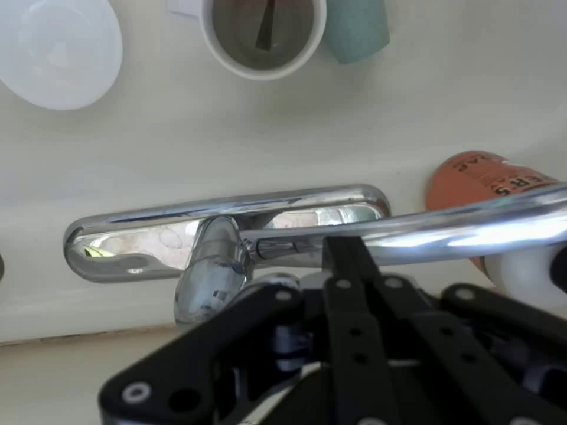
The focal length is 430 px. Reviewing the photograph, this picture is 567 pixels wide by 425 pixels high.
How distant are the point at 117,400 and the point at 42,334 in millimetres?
343

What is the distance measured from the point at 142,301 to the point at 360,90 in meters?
0.32

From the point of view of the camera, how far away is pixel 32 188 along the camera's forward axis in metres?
0.36

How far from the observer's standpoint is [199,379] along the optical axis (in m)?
0.09

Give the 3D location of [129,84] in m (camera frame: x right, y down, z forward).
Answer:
(-0.170, -0.141, 0.471)

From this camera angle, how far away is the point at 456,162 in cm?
31.1

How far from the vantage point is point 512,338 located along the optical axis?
0.358 ft

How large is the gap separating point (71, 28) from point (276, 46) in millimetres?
210

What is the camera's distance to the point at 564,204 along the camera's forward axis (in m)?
0.20

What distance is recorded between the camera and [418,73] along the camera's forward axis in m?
0.48

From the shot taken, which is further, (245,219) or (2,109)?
(2,109)

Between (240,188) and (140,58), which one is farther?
(140,58)

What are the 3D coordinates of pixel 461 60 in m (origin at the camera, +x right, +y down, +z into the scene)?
(0.186, -0.159, 0.463)

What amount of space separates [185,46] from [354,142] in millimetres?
221

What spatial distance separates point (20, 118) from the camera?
454 millimetres

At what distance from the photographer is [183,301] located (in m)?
0.23

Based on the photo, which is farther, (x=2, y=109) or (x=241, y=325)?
(x=2, y=109)

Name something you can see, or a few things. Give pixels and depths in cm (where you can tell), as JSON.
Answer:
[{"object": "spout", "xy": [501, 228], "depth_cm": 20.5}, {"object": "orange soap bottle", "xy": [468, 183], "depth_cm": 28.5}, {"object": "handle", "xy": [270, 279]}]
